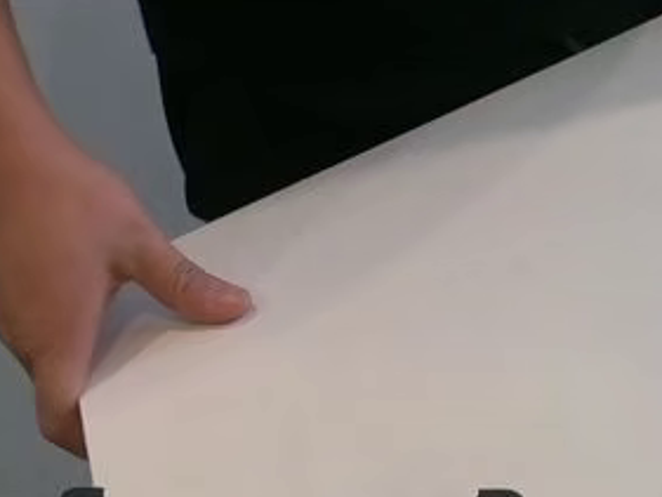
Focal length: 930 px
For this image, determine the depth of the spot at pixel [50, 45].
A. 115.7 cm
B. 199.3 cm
A.
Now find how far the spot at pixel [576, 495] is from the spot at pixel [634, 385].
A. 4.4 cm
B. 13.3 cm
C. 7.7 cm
A.
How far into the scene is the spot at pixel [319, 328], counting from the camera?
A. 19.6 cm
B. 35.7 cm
B.
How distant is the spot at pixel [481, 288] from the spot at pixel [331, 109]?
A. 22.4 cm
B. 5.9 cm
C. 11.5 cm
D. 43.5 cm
A.
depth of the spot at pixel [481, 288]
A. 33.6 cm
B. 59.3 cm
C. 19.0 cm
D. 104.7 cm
A.
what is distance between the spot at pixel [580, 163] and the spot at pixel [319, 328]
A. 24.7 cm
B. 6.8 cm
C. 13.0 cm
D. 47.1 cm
C.
